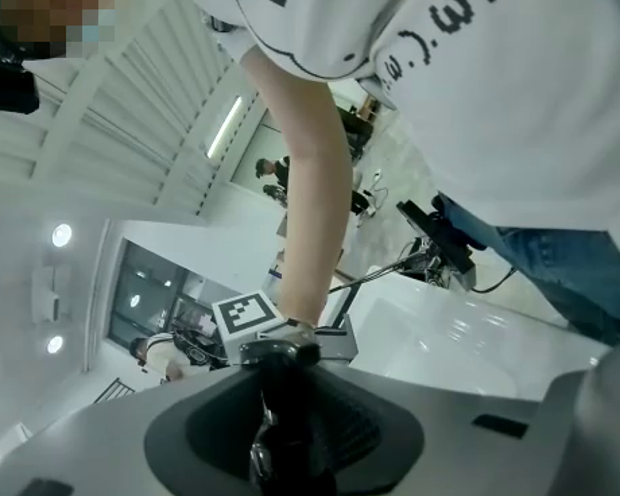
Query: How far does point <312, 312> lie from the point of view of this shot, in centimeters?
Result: Approx. 25.3 cm.
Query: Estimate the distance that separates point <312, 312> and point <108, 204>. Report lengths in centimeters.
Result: Approx. 213.6 cm.
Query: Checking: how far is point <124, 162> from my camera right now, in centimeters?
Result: Approx. 150.5 cm.
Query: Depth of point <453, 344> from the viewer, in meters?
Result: Approx. 0.270 m.
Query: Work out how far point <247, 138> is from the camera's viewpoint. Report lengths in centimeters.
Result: Approx. 412.1 cm.
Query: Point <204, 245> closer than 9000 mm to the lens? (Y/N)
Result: Y.
